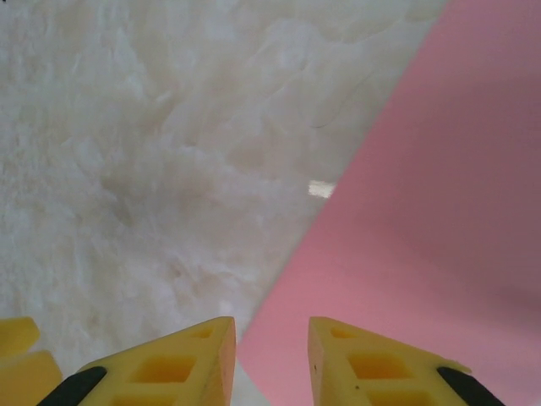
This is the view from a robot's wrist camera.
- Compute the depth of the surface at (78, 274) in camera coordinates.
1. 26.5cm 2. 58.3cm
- 1.
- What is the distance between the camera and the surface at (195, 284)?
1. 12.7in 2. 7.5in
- 2.
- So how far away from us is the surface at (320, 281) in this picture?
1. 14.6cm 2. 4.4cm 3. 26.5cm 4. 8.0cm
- 1.
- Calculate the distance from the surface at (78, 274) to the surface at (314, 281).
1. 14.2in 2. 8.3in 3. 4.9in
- 2.
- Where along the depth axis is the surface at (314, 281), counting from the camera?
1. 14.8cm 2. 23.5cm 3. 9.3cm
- 1.
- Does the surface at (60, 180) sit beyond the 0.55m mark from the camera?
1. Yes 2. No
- 2.
